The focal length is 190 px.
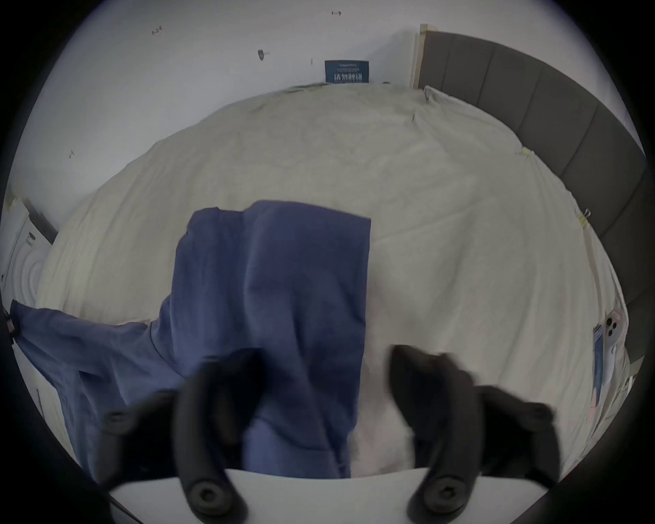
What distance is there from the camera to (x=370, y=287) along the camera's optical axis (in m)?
0.134

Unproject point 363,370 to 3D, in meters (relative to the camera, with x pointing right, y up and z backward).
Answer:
(0.022, -0.068, -0.108)

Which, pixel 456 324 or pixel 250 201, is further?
pixel 250 201

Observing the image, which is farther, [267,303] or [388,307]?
[388,307]

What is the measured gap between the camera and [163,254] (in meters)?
0.158

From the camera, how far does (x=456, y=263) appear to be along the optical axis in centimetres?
13.8

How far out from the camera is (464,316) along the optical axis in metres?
0.117

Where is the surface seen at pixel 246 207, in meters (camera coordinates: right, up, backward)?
(-0.081, 0.055, -0.178)

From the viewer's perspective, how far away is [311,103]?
1.161 ft

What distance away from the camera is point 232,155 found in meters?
0.242

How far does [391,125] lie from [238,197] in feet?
0.885

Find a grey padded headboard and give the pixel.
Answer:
[531,106]

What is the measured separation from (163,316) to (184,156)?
0.338 metres

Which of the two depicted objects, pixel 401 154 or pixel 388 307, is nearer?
pixel 388 307

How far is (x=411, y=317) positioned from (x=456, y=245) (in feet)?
0.264

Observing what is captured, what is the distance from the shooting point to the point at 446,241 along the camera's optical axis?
0.485ft

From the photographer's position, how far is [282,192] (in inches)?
7.30

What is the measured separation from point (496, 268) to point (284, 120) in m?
0.396
